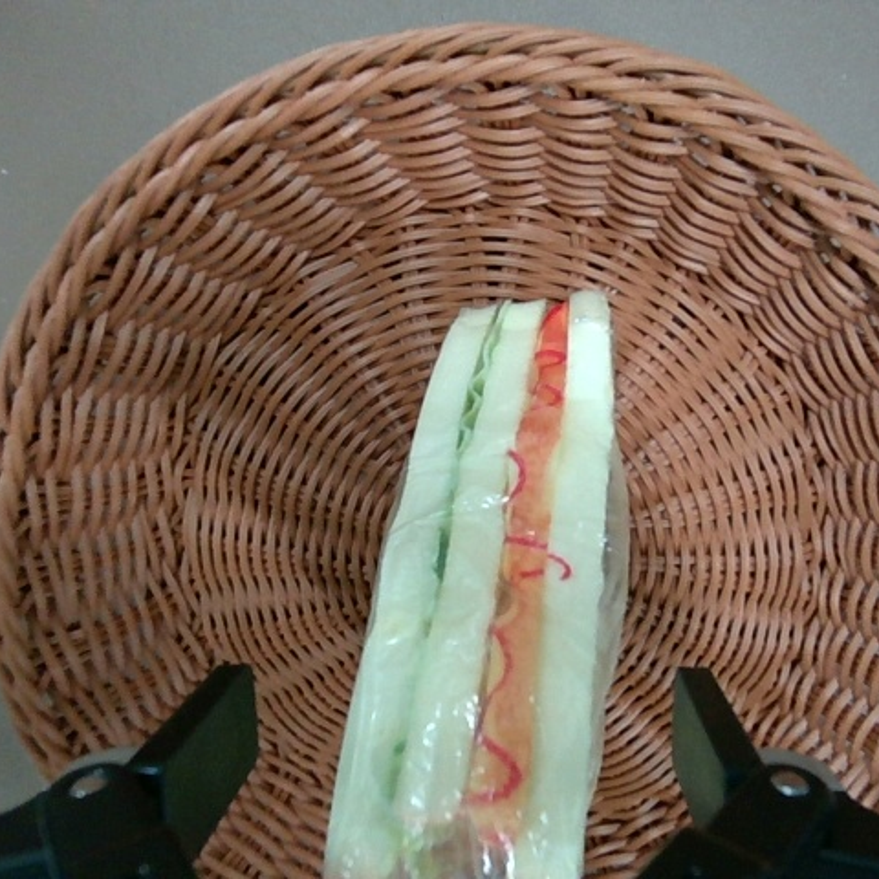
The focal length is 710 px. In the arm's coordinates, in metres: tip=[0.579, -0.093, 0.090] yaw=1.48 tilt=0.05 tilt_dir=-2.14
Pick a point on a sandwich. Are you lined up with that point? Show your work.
Sandwich: at (502, 607)
Where the gripper would land: (470, 676)
Offset right in the image ≈ 0.009 m
Offset up in the image ≈ 0.021 m
Image right, in the arm's axes = (cos(yaw), sin(yaw)) = (cos(1.48), sin(1.48)) = (0.091, 0.996)
Image up, in the arm's axes = (-sin(yaw), cos(yaw)) = (-0.996, 0.091)
Move = offset right × image right + offset up × image up = 0.009 × (0.091, 0.996) + 0.021 × (-0.996, 0.091) = (-0.020, 0.011) m
Target = tip + move = (0.579, -0.093) + (-0.020, 0.011) = (0.559, -0.082) m
Length of the move = √((-0.020)² + 0.011²) = 0.023 m
Lined up (within 0.02 m)? 0.023 ≥ 0.02, so no
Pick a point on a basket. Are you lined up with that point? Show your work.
Basket: at (173, 367)
Where the gripper would land: (470, 676)
Offset right in the image ≈ -0.100 m
Offset up in the image ≈ 0.070 m
Image right, in the arm's axes = (cos(yaw), sin(yaw)) = (cos(1.48), sin(1.48)) = (0.091, 0.996)
Image up, in the arm's axes = (-sin(yaw), cos(yaw)) = (-0.996, 0.091)
Move = offset right × image right + offset up × image up = -0.100 × (0.091, 0.996) + 0.070 × (-0.996, 0.091) = (-0.079, -0.093) m
Target = tip + move = (0.579, -0.093) + (-0.079, -0.093) = (0.500, -0.186) m
Length of the move = √((-0.079)² + (-0.093)²) = 0.122 m
Lined up (within 0.02 m)? 0.122 ≥ 0.02, so no
